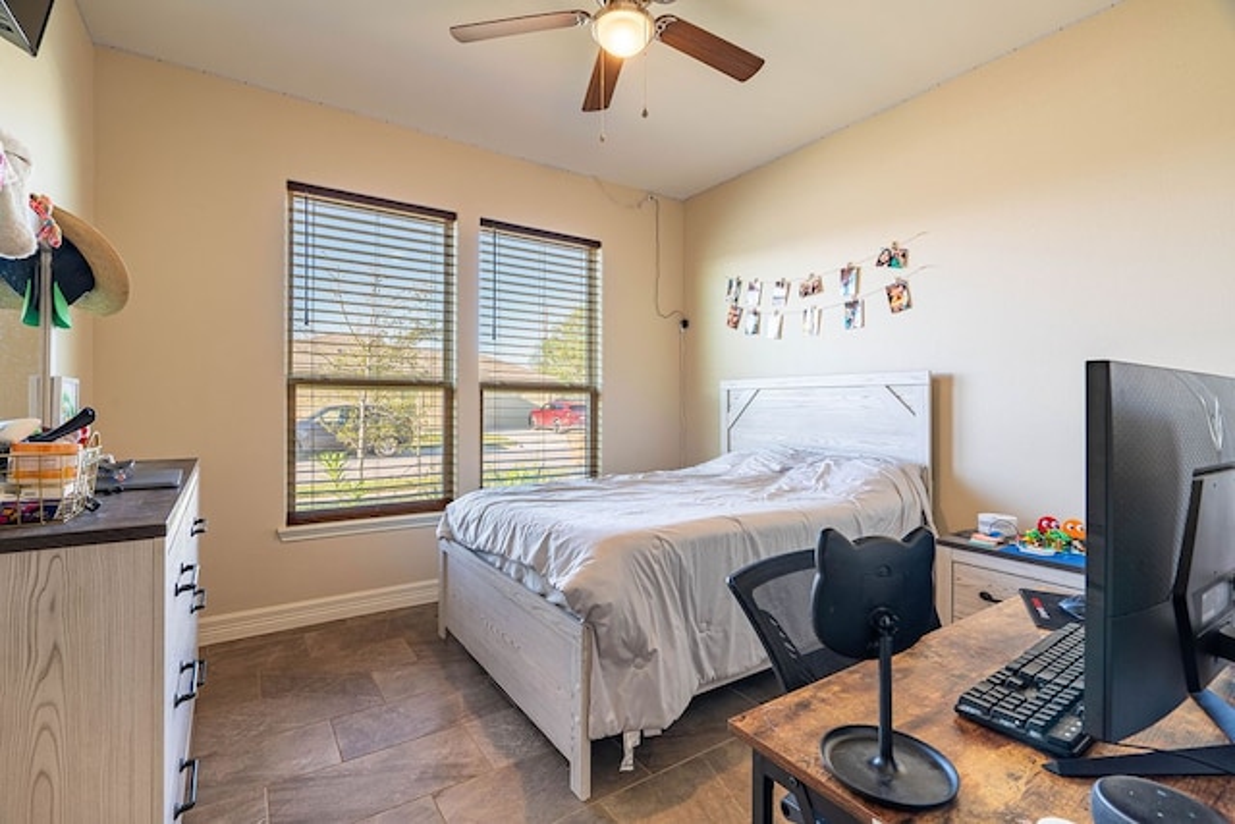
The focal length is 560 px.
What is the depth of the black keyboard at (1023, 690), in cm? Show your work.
Edge pixels: (955, 706), (1084, 706)
True span ~ 18.8 cm
Apparent span = 1084 - 955 = 129 px
Distance = focal length * true span / apparent span = 560 * 18.8 / 129 = 81.6 cm
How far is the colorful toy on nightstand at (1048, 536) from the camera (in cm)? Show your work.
Edge pixels: (1020, 536), (1085, 544)
True span ~ 27.1 cm
Apparent span = sqrt((1085 - 1020)**2 + (544 - 536)**2) = 65 px
Distance = focal length * true span / apparent span = 560 * 27.1 / 65 = 233.5 cm
